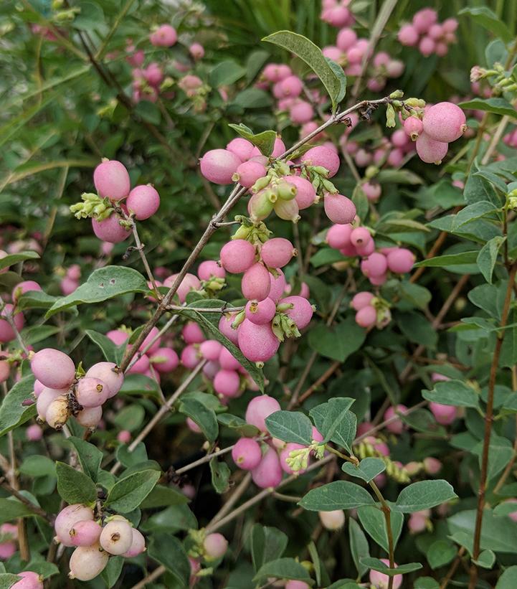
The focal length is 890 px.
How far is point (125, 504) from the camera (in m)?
0.237
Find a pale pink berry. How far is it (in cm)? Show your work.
Position in the image: (70, 521)
Opposite edges: (57, 538), (84, 505)
Apparent size = sqrt((84 - 57)^2 + (538 - 505)^2) = 43 px
True size ≈ 1.1 cm
Distance = focal length * true size / apparent size = 890 * 1.1 / 43 = 22.8 cm
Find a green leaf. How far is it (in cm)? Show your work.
Position in the image: (101, 286)
Opposite edges: (45, 316), (140, 273)
Apparent size = sqrt((140 - 45)^2 + (316 - 273)^2) = 104 px
True size ≈ 2.7 cm
Distance = focal length * true size / apparent size = 890 * 2.7 / 104 = 23.1 cm
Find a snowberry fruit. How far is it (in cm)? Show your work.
Position in the image: (53, 368)
Opposite edges: (34, 355), (72, 381)
Apparent size = sqrt((72 - 34)^2 + (381 - 355)^2) = 46 px
True size ≈ 1.2 cm
Distance = focal length * true size / apparent size = 890 * 1.2 / 46 = 23.2 cm
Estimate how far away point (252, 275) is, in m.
0.218
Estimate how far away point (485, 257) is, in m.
0.250
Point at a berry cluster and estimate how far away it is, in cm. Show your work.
Position in the image: (95, 539)
Opposite edges: (55, 531), (145, 549)
Apparent size = sqrt((145 - 55)^2 + (549 - 531)^2) = 92 px
True size ≈ 2.4 cm
Distance = focal length * true size / apparent size = 890 * 2.4 / 92 = 23.2 cm
